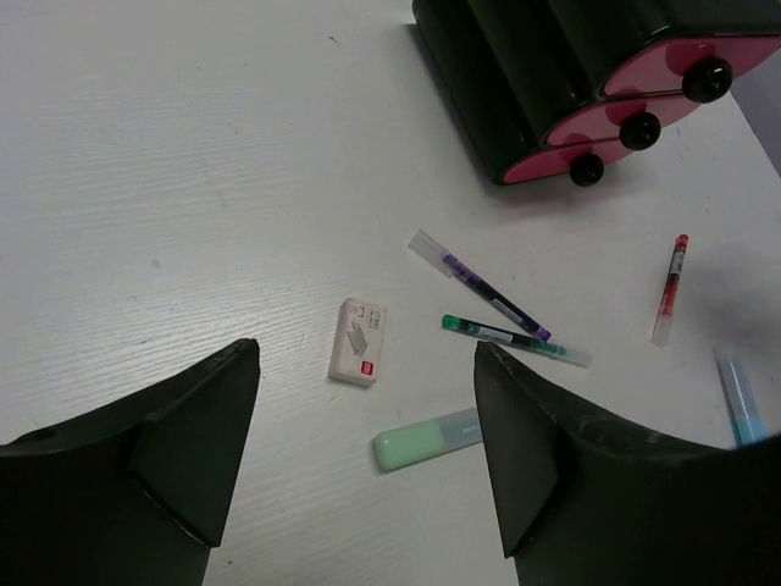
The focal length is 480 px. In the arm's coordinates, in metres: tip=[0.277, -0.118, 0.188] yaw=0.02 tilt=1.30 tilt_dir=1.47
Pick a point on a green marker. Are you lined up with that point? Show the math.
Green marker: at (403, 446)
Going straight down, the gripper lands at: (266, 424)
Offset right in the image ~ 0.087 m
Offset up in the image ~ -0.011 m
Image right, in the arm's axes = (cos(yaw), sin(yaw)) = (cos(0.02), sin(0.02)) = (1.000, 0.020)
Image up, in the arm's axes = (-sin(yaw), cos(yaw)) = (-0.020, 1.000)
Move = offset right * image right + offset up * image up = 0.087 * (1.000, 0.020) + (-0.011) * (-0.020, 1.000) = (0.087, -0.009) m
New position = tip + move = (0.277, -0.118) + (0.087, -0.009) = (0.364, -0.127) m
Length of the move = sqrt(0.087**2 + (-0.009)**2) = 0.087 m
Lined up (within 0.02 m)? 0.087 >= 0.02, so no
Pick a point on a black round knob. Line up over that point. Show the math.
Black round knob: at (709, 78)
Going straight down, the gripper lands at: (266, 424)
Offset right in the image ~ 0.255 m
Offset up in the image ~ 0.228 m
Image right, in the arm's axes = (cos(yaw), sin(yaw)) = (cos(0.02), sin(0.02)) = (1.000, 0.020)
Image up, in the arm's axes = (-sin(yaw), cos(yaw)) = (-0.020, 1.000)
Move = offset right * image right + offset up * image up = 0.255 * (1.000, 0.020) + 0.228 * (-0.020, 1.000) = (0.250, 0.233) m
New position = tip + move = (0.277, -0.118) + (0.250, 0.233) = (0.527, 0.115) m
Length of the move = sqrt(0.250**2 + 0.233**2) = 0.342 m
Lined up before the move (within 0.02 m)? 0.342 >= 0.02, so no
